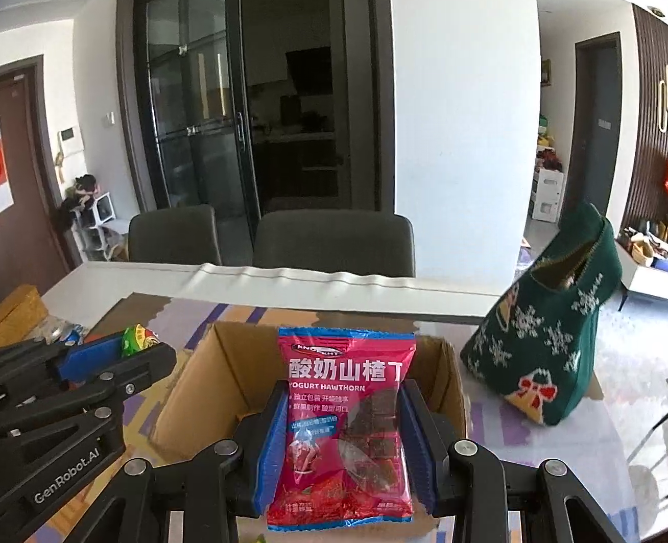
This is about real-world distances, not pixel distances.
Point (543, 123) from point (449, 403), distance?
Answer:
About 400 centimeters.
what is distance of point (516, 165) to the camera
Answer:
About 109 centimeters.
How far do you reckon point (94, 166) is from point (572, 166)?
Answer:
About 418 centimeters.
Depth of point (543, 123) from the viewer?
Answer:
About 283 centimeters.
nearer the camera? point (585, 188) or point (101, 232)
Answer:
Point (101, 232).
